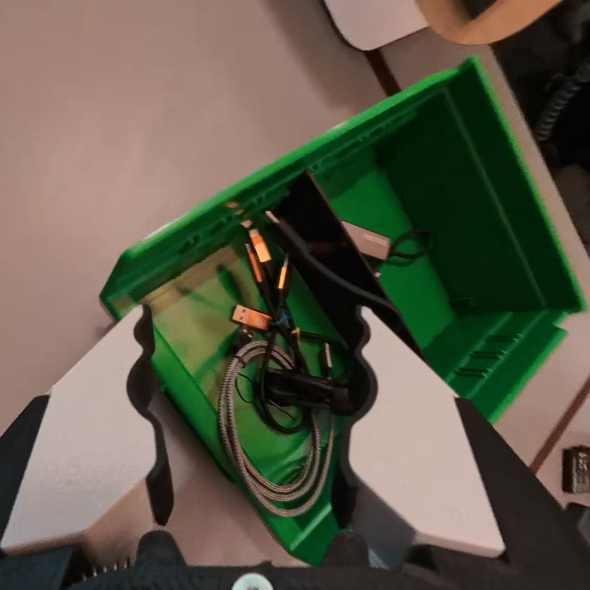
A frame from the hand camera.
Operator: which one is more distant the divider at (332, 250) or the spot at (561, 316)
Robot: The spot at (561, 316)
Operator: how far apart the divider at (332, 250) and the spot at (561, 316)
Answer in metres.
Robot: 0.201 metres
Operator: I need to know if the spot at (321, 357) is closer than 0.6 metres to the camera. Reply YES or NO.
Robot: YES
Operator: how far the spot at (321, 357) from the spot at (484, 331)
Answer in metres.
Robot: 0.150 metres
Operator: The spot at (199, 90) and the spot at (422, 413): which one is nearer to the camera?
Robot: The spot at (422, 413)
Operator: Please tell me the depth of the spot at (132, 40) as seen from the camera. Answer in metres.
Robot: 0.280 metres
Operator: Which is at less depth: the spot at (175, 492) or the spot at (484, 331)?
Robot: The spot at (175, 492)
